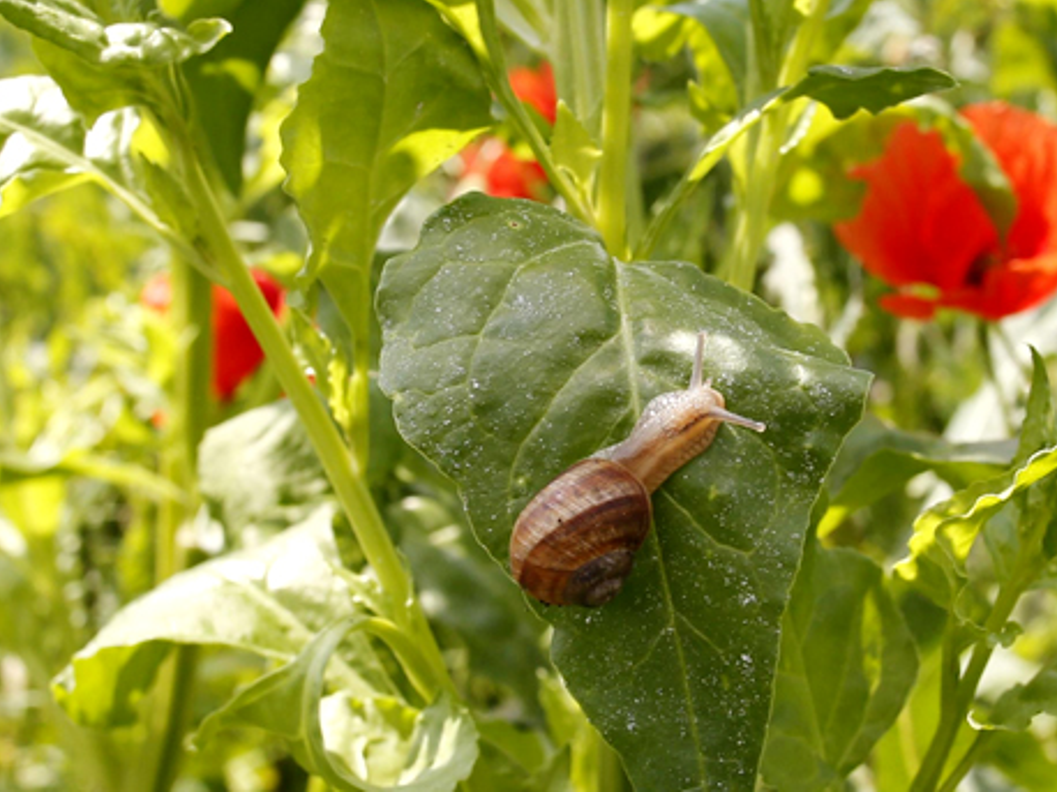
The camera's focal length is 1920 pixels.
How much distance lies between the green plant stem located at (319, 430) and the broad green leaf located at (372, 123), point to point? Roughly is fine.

My estimate is 5 cm.

